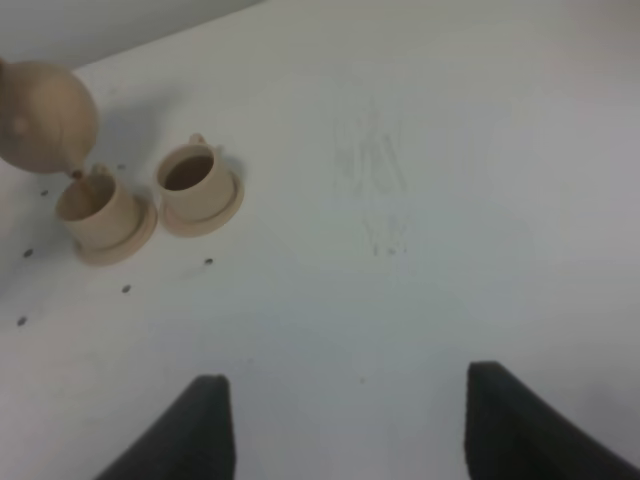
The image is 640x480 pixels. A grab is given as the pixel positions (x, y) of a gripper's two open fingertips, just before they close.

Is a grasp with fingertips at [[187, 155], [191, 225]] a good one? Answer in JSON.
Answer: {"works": true}

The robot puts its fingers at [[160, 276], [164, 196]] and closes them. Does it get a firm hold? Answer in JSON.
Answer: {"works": false, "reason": "finger_hits_object"}

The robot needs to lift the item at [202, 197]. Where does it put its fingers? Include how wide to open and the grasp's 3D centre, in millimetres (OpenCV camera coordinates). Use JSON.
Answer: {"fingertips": [[154, 192], [239, 177]], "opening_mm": 79, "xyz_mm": [-111, -49, 537]}

